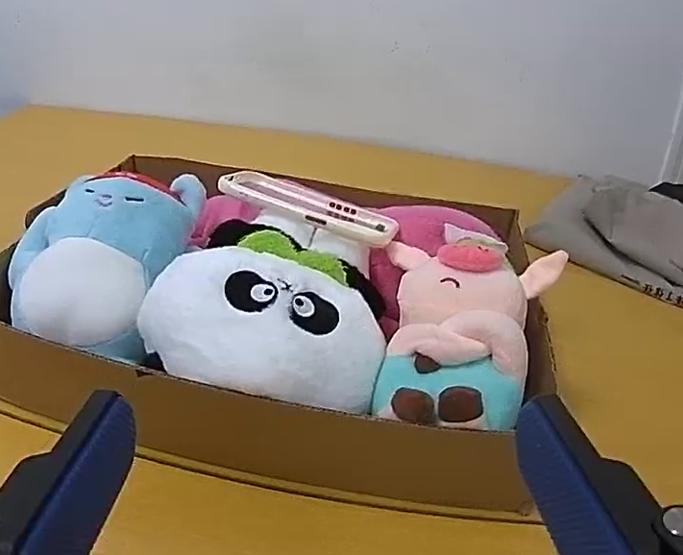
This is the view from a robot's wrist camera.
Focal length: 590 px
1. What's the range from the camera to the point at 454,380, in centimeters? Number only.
35.3
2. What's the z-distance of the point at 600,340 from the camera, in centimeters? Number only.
57.7
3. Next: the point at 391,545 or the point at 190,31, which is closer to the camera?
point at 391,545
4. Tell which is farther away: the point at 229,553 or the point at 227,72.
point at 227,72
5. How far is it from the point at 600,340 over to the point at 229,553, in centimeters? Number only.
43.2
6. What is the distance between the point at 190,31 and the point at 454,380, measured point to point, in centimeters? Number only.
89.2
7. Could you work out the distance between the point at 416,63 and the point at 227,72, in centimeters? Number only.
34.7
